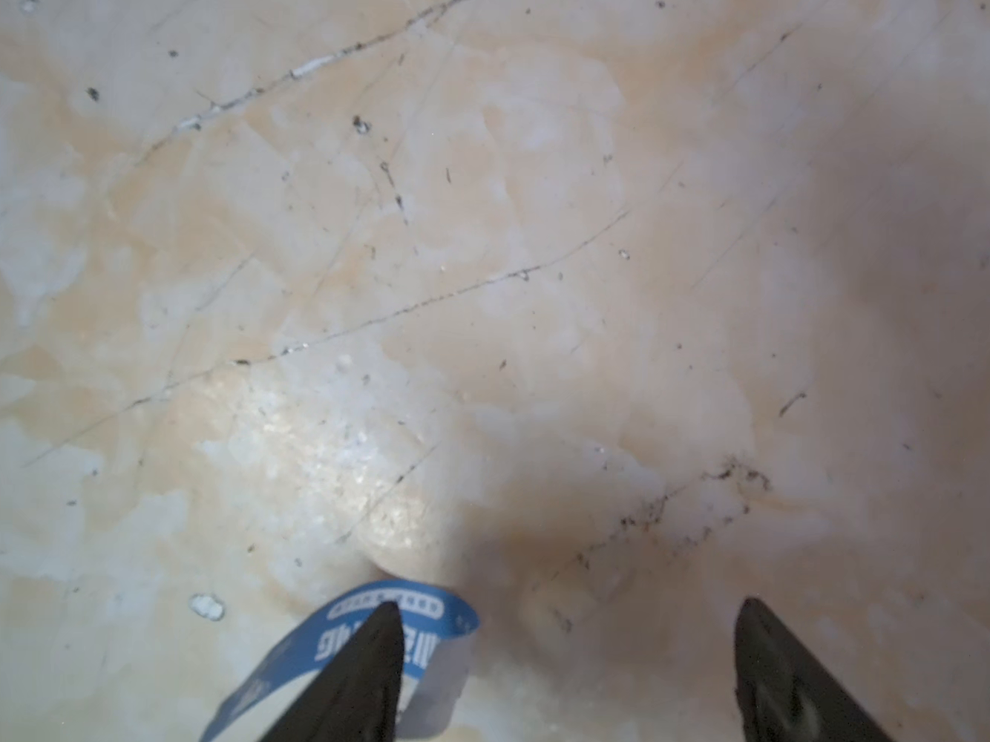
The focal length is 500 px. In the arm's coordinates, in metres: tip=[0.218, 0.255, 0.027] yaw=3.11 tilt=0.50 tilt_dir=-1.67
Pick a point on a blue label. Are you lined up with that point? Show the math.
Blue label: at (437, 617)
Going straight down, the gripper lands at: (563, 589)
Gap right in the picture ≈ -0.028 m
Gap up in the picture ≈ -0.004 m
Picture right, in the arm's axes = (cos(yaw), sin(yaw)) = (cos(3.11), sin(3.11)) = (-1.000, 0.032)
Picture up, in the arm's axes = (-sin(yaw), cos(yaw)) = (-0.032, -1.000)
Move = gap right × picture right + gap up × picture up = -0.028 × (-1.000, 0.032) + (-0.004) × (-0.032, -1.000) = (0.028, 0.003) m
New position = tip + move = (0.218, 0.255) + (0.028, 0.003) = (0.246, 0.258) m
Length of the move = √(0.028² + 0.003²) = 0.028 m
Lined up (within 0.02 m)? 0.028 ≥ 0.02, so no
